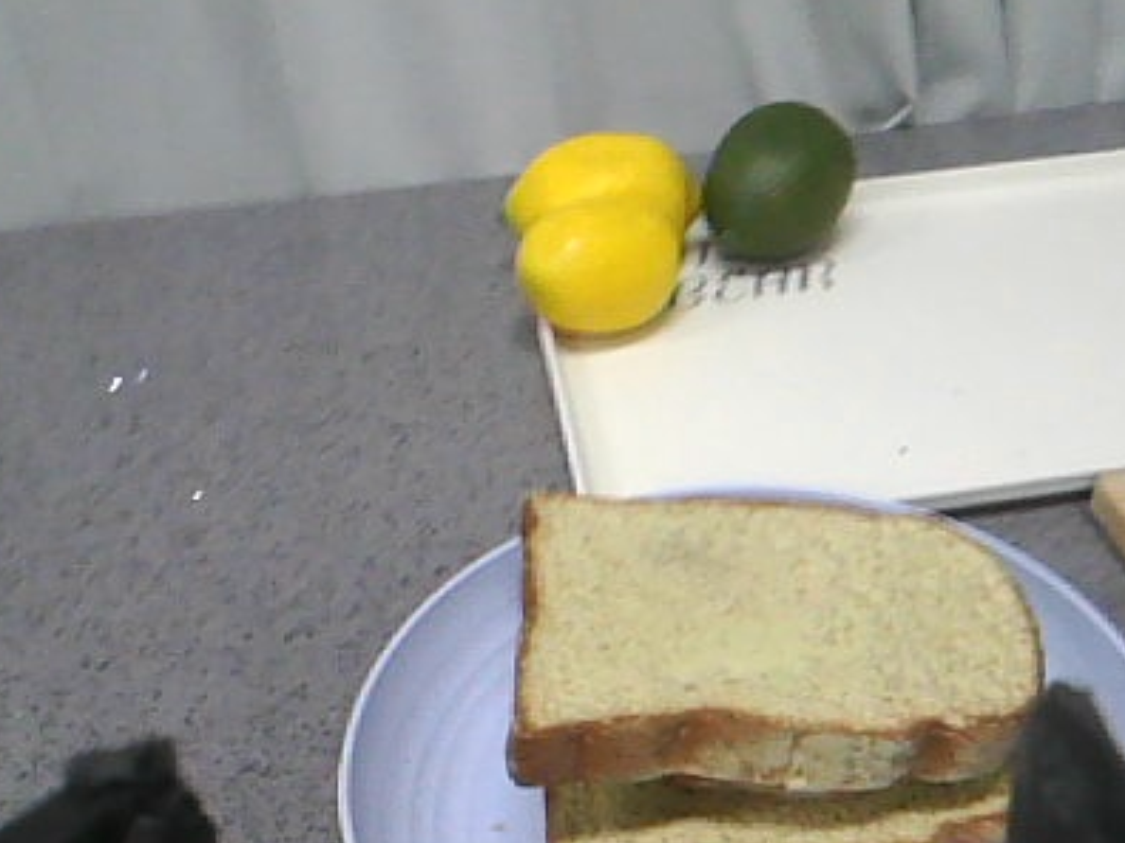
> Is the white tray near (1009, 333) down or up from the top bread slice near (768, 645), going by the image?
up
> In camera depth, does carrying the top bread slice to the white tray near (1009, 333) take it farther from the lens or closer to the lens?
farther
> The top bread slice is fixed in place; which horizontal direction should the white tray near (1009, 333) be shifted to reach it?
left
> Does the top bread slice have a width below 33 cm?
yes
